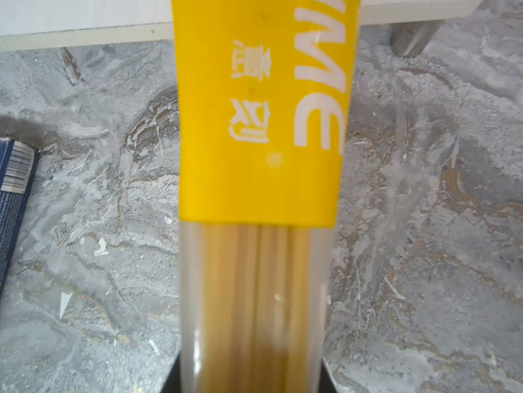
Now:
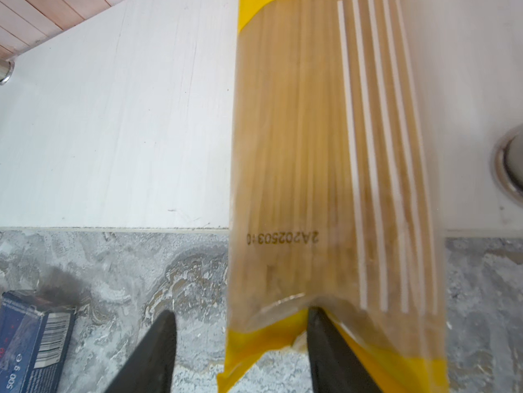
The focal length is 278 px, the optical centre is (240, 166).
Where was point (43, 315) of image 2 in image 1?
[8, 141]
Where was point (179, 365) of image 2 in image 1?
[166, 174]
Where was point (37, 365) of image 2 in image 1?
[4, 188]
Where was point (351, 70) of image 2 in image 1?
out of view
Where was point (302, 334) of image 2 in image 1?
moved
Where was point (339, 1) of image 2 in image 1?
out of view
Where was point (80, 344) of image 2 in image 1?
[48, 178]
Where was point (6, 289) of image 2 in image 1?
out of view
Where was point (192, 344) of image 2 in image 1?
[177, 157]
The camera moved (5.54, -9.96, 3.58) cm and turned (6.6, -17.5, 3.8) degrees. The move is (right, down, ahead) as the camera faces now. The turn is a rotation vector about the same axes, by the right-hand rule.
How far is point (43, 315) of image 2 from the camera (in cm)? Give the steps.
In image 1: (8, 141)
Lens distortion: small, but non-square pixels can throw off triangulation
Estimated depth ≈ 23.5 cm
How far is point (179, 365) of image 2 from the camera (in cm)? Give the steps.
In image 1: (166, 174)
Lens distortion: small, but non-square pixels can throw off triangulation
Estimated depth ≈ 19.8 cm
